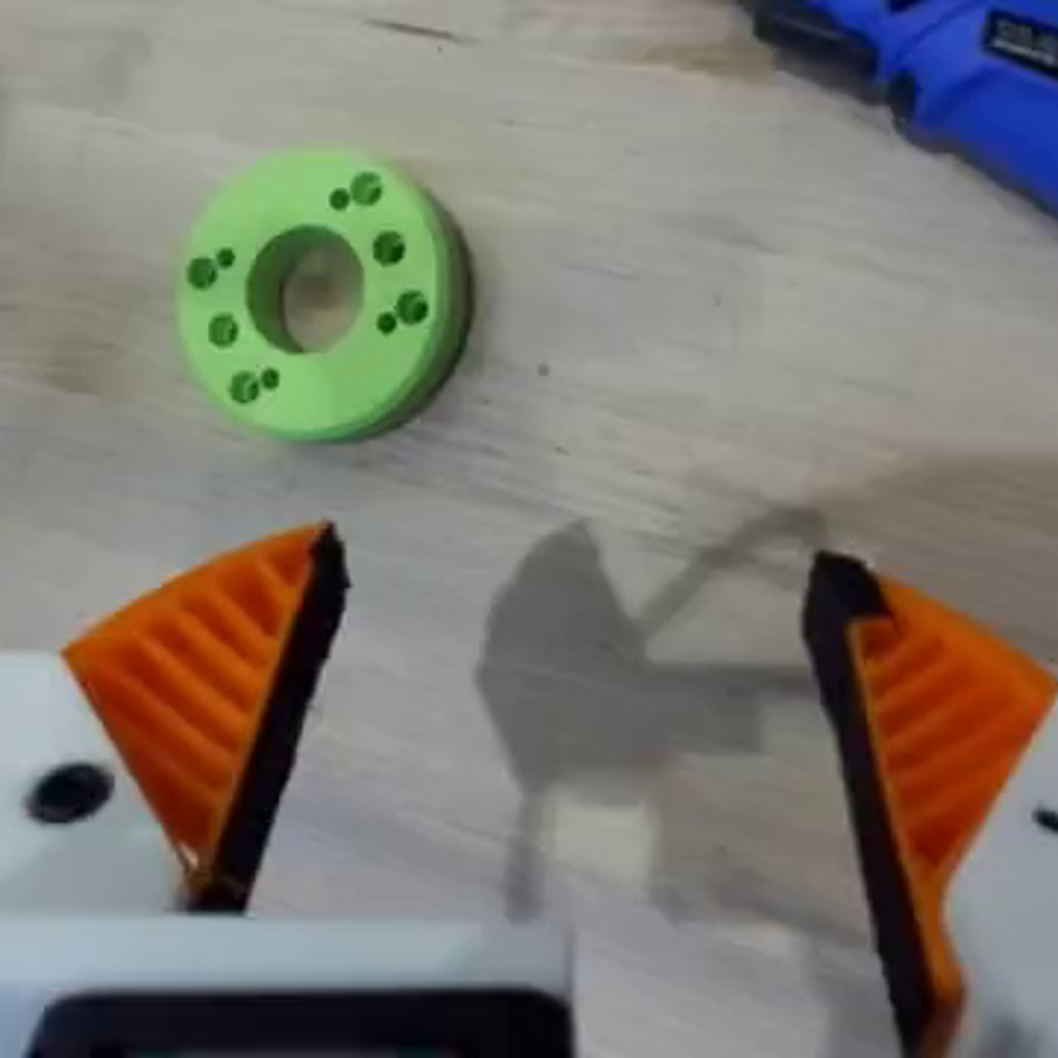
How far away does the green disc at <312, 201> sit from the point where this was shot?
1) 686 mm 2) 316 mm 3) 1011 mm 4) 465 mm
Answer: 2
narrower than 200 mm, the green disc at <312, 201>?
1) Yes 2) No
Answer: 1
